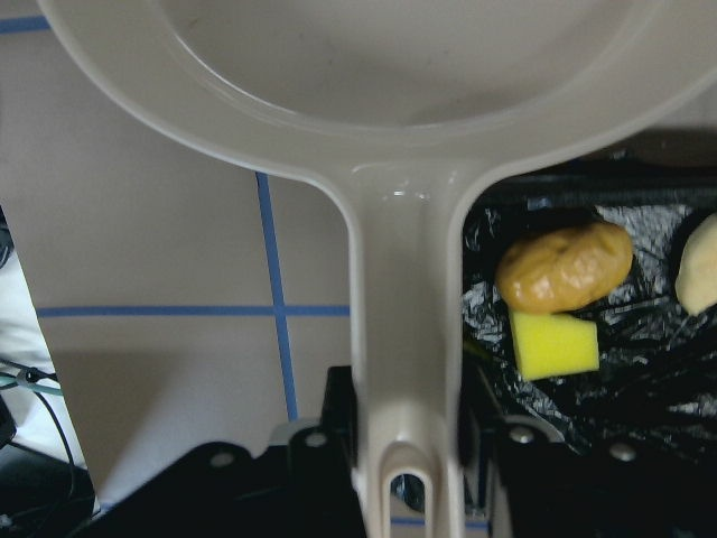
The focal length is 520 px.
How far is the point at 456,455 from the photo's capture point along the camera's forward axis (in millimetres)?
144

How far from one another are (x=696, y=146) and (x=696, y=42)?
0.27m

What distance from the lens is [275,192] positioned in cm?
43.6

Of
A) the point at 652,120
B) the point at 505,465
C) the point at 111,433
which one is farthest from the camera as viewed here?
the point at 111,433

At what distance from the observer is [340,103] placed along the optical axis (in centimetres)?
19.5

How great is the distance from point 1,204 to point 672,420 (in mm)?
605

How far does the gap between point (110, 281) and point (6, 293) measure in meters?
0.21

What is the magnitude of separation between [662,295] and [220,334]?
0.38m

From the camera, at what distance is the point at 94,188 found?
45.3 cm

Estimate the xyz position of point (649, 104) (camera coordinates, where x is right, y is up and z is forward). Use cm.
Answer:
(8.0, 4.6, 14.8)

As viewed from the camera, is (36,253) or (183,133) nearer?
(183,133)

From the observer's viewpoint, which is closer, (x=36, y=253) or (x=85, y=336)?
(x=36, y=253)

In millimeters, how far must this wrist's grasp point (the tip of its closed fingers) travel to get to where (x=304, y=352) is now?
343

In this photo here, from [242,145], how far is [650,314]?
361 millimetres

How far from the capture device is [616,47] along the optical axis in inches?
7.21

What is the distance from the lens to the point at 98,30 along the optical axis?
15.7cm

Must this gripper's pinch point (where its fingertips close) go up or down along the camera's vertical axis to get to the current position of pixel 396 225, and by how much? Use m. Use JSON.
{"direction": "up", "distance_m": 0.051}

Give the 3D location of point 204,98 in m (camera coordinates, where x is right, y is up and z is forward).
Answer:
(-0.056, 0.059, 0.181)

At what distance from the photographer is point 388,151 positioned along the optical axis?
177 mm

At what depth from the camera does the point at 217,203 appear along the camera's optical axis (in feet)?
1.46

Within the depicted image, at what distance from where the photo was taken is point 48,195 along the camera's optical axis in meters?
0.46

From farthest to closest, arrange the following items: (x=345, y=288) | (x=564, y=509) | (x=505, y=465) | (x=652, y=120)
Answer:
(x=345, y=288) > (x=652, y=120) > (x=505, y=465) > (x=564, y=509)

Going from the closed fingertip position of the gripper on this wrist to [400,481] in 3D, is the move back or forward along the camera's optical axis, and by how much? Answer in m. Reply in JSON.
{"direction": "forward", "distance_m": 0.069}

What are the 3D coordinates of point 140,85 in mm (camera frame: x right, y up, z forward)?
(-69, 55, 159)

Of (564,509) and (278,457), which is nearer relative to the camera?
(564,509)

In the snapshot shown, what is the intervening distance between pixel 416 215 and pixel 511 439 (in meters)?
0.07

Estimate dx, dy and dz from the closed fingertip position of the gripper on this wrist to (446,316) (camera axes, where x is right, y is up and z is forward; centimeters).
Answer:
(1.1, 2.5, -1.2)
